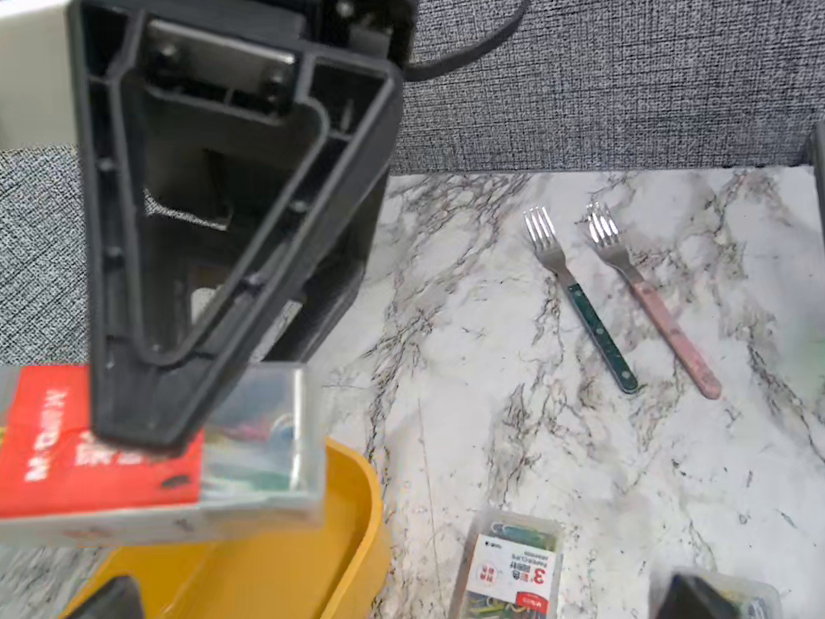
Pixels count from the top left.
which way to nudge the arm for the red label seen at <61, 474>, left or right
Left
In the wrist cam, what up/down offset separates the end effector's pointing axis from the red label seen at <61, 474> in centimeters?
Up: 2.4 centimeters
